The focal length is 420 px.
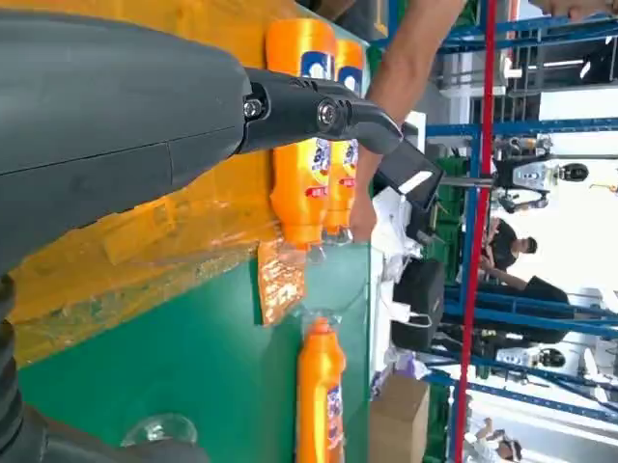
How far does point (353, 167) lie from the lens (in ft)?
2.01

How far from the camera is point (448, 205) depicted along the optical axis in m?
2.40

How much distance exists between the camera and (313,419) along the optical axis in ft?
2.02

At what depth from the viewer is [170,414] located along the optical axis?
1.331ft

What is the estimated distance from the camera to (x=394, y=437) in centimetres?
97.8

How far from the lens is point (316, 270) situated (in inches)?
27.14

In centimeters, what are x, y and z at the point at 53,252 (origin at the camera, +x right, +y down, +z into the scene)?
(-18.4, 1.5, 29.1)

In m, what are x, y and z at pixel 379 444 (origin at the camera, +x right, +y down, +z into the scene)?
(0.166, 0.510, 0.990)

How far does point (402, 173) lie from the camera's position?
0.90 metres

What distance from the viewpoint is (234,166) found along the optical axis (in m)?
0.47

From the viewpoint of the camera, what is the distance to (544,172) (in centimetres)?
312.6

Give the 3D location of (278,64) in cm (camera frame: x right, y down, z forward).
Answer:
(-3.6, -19.4, 47.9)
